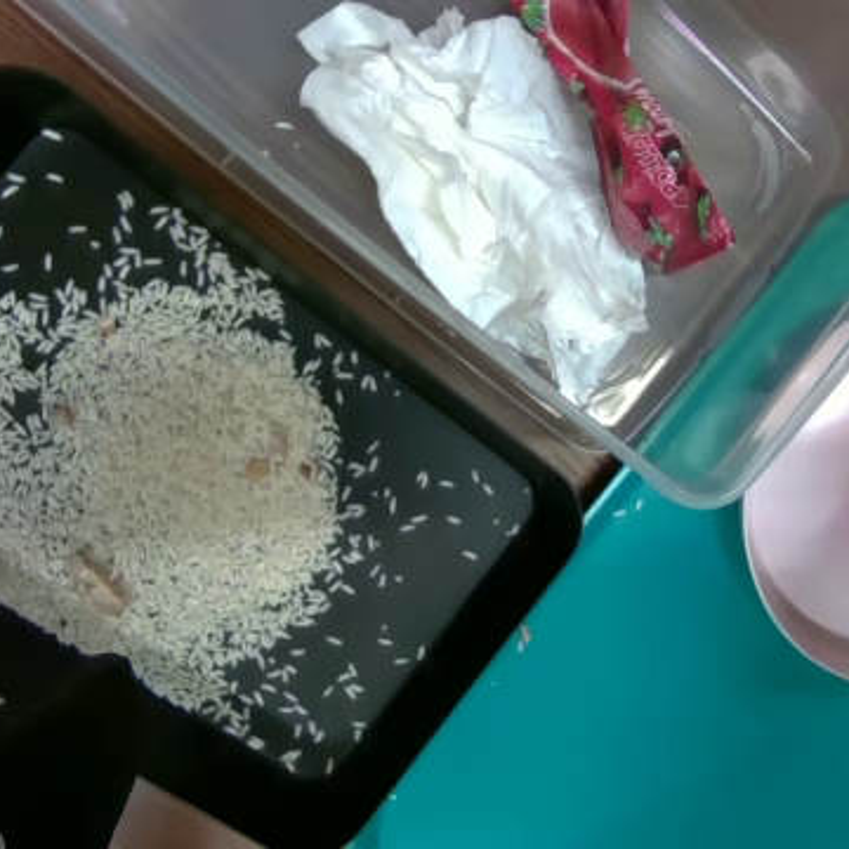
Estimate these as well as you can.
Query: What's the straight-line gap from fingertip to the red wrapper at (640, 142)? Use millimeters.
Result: 236 mm.
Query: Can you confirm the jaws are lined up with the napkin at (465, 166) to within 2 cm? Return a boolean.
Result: False
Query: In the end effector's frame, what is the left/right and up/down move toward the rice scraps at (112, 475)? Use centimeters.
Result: 16.0 cm left, then 7.9 cm down.
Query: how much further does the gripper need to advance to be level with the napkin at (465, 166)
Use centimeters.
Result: 23.4 cm.
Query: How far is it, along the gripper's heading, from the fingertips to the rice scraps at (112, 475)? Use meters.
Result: 0.193 m.
